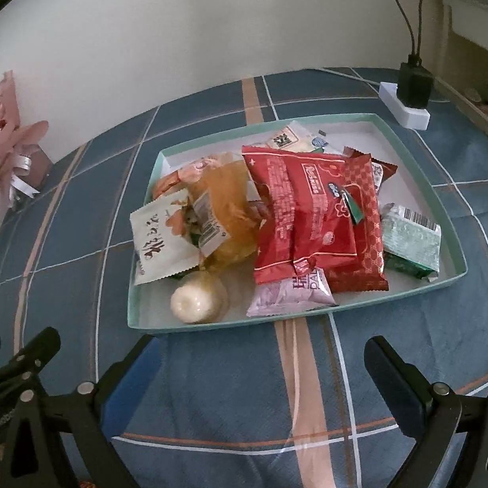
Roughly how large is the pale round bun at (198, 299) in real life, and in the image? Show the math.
Actual size ~ 4.0 cm
Endpoints: (197, 270), (200, 323)
Apparent size = sqrt((200 - 197)**2 + (323 - 270)**2) = 53 px
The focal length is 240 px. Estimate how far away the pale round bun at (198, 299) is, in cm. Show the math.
Distance from the camera = focal length * actual size / apparent size = 240 * 4.0 / 53 = 18.1 cm
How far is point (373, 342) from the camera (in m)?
0.091
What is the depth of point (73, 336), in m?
0.215
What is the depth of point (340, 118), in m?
0.255
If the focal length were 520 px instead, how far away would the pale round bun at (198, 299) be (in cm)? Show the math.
Distance from the camera = focal length * actual size / apparent size = 520 * 4.0 / 53 = 39.2 cm
